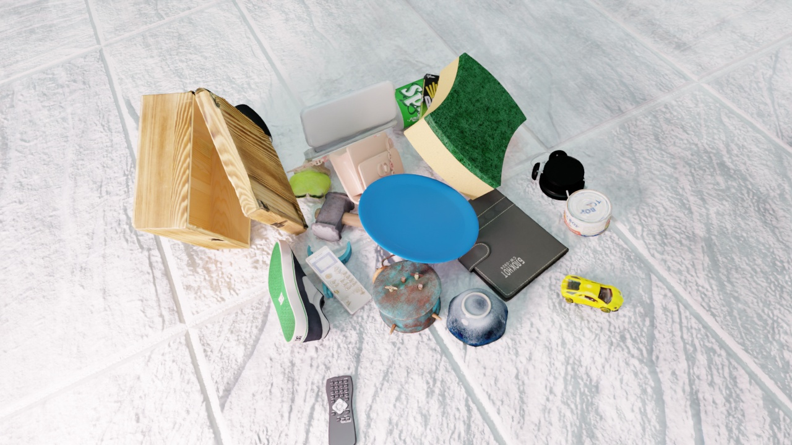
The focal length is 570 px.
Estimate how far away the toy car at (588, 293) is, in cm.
99.0
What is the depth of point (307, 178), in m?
1.185
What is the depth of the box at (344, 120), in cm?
117.3
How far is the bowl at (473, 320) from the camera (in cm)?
98.1
